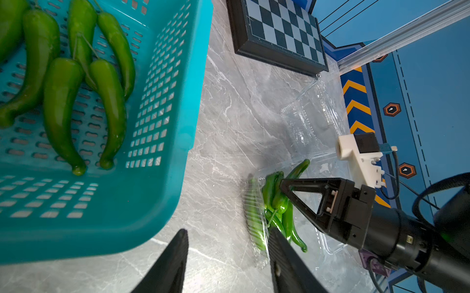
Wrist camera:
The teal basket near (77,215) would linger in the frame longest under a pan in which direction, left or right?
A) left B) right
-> A)
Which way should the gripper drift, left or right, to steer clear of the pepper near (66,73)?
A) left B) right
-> B)
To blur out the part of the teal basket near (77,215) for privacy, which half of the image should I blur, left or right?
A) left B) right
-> A)
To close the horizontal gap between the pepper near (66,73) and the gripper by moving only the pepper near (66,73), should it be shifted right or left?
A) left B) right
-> B)
